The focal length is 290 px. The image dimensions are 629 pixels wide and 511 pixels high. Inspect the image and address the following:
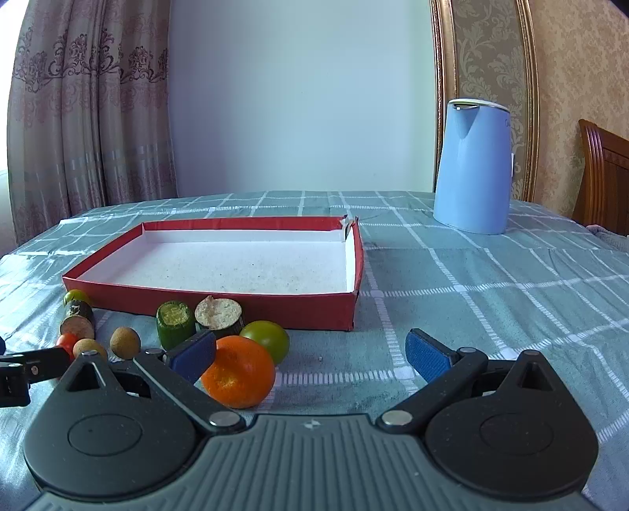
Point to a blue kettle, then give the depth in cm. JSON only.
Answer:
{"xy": [473, 164], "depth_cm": 41.0}

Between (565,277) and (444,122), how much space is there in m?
0.761

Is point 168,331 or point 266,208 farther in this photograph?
point 266,208

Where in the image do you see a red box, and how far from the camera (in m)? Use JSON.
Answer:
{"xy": [275, 311], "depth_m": 0.218}

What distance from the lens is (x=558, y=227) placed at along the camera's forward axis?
48.4 centimetres

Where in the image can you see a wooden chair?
[604,177]

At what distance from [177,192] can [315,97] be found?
0.837m

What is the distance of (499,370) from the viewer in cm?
7.5

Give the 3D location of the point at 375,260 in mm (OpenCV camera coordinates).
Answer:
(75, -2, 343)

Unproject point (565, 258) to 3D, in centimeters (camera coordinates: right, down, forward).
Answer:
(40.2, -0.7, 33.7)

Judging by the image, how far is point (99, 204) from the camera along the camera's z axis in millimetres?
902

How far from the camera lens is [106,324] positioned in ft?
0.741

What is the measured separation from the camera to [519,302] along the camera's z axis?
24.6cm

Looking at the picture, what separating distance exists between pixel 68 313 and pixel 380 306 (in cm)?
28.2

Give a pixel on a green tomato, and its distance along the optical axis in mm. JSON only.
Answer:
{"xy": [267, 339], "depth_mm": 179}

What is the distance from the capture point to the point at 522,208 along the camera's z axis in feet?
2.033

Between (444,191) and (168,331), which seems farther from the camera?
(444,191)

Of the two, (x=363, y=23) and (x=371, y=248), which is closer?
(x=371, y=248)

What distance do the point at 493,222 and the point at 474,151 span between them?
12.4 centimetres

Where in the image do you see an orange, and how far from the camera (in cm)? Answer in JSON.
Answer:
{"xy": [240, 372], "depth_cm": 14.7}

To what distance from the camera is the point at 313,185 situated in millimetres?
1199

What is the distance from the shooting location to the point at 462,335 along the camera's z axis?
0.212 m
